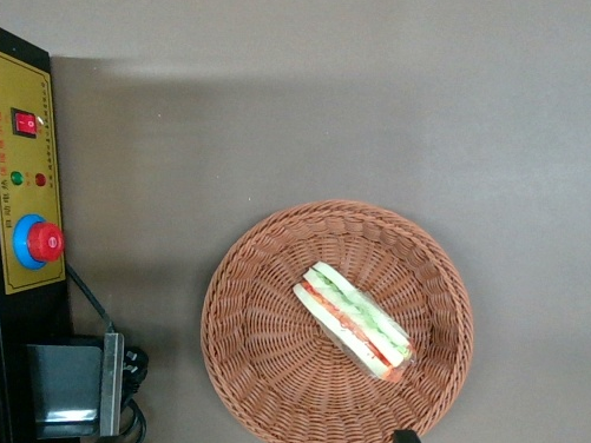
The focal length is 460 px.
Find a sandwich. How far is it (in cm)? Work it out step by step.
Position in the image: (352, 319)
Endpoints: (335, 342), (375, 303)
Apparent span = sqrt((375 - 335)^2 + (342 - 303)^2) = 56 px
Actual span ≈ 5.5 cm
Distance = focal length * actual span / apparent span = 460 * 5.5 / 56 = 45.2 cm
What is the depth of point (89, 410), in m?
0.514
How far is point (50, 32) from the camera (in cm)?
50.8
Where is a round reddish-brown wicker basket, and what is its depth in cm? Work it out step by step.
Position in the image: (287, 382)
Endpoints: (202, 331), (472, 331)
Apparent span = 472 - 202 = 270 px
Actual span ≈ 29.0 cm
Distance = focal length * actual span / apparent span = 460 * 29.0 / 270 = 49.4 cm
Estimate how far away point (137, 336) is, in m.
0.562
